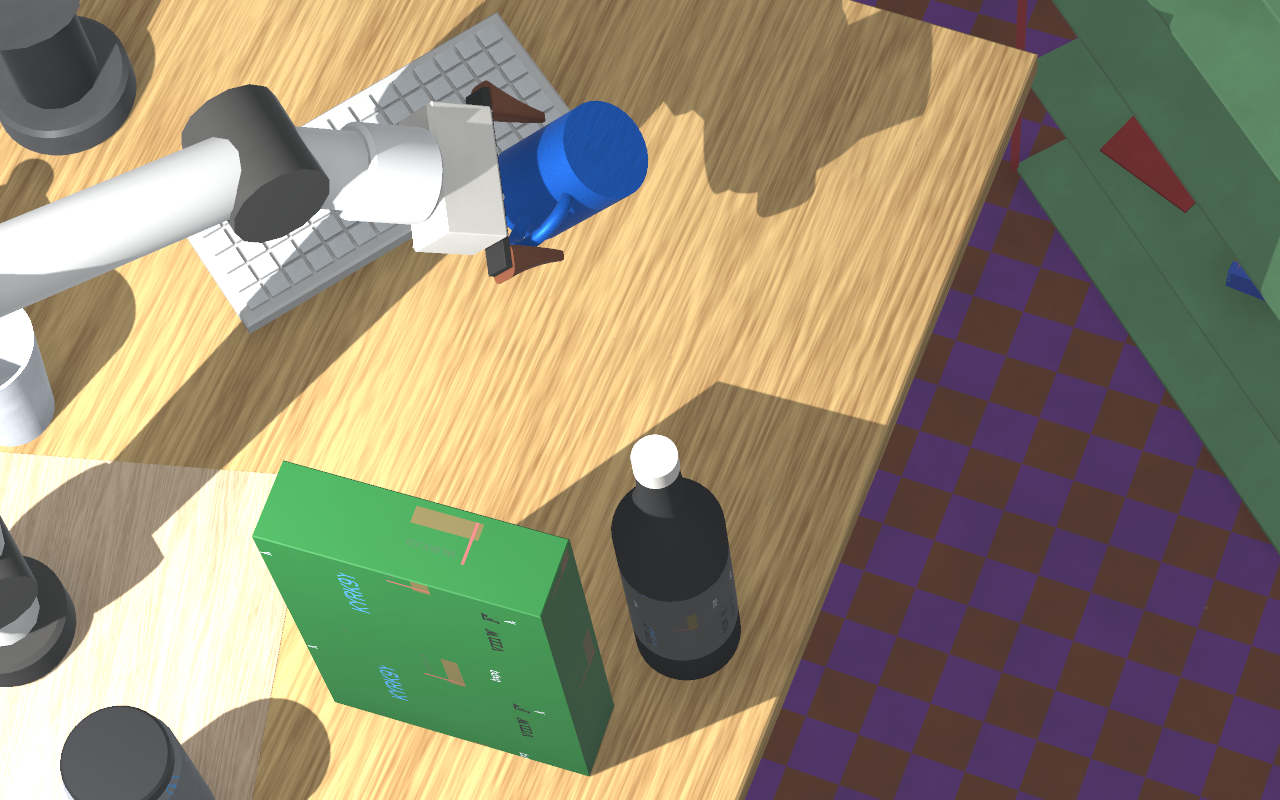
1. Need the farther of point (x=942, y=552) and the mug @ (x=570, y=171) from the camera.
Farther: point (x=942, y=552)
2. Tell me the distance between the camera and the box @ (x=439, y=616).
Maybe 197 cm.
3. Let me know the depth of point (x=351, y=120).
That's 241 cm.
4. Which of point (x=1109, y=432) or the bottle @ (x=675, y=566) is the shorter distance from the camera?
The bottle @ (x=675, y=566), I think.
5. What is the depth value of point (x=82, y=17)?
About 246 cm from the camera.
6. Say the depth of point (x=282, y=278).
Roughly 236 cm.
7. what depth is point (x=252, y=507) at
It's 230 cm away.
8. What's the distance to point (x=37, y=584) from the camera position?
Roughly 225 cm from the viewpoint.
